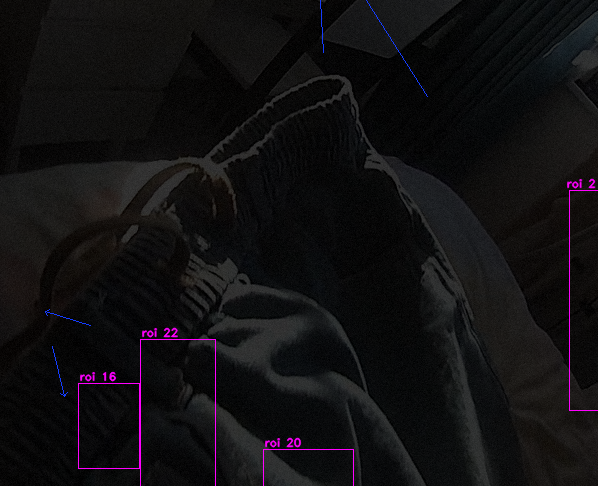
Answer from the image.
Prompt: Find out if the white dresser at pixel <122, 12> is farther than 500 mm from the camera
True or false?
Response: True

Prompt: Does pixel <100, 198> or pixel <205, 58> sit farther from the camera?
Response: Pixel <205, 58>

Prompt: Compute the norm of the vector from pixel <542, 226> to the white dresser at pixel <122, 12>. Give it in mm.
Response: About 1171 mm

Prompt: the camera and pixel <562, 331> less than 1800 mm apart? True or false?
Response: True

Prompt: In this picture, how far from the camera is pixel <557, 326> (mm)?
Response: About 1153 mm

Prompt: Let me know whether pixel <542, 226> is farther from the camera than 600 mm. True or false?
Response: True

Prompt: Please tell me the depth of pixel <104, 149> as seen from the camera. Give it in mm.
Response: About 1200 mm

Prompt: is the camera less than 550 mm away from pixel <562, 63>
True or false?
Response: False

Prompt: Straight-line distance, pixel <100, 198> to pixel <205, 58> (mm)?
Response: About 882 mm

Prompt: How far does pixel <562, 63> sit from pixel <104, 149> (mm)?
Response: About 1309 mm

